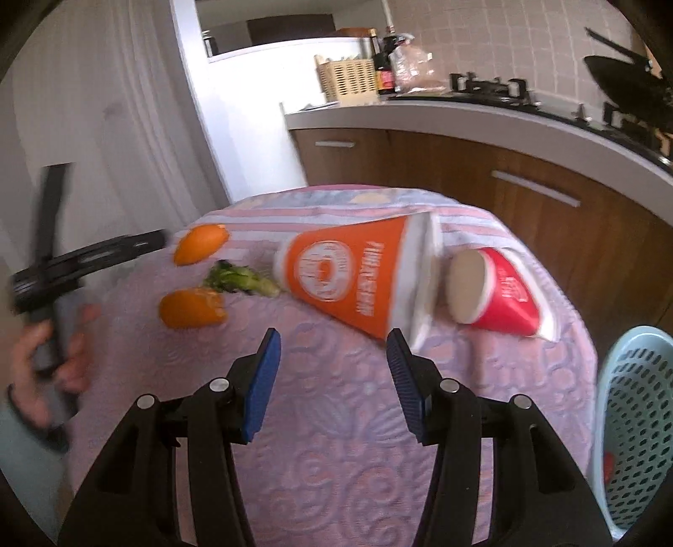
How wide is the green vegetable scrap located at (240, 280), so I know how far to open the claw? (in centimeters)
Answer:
2.7 cm
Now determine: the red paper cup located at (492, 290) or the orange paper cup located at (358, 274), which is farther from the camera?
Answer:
the orange paper cup
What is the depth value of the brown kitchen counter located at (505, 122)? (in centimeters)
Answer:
25.4 cm
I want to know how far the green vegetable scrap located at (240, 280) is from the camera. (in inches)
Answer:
9.5 in
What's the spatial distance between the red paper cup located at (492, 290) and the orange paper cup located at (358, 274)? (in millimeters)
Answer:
86 mm
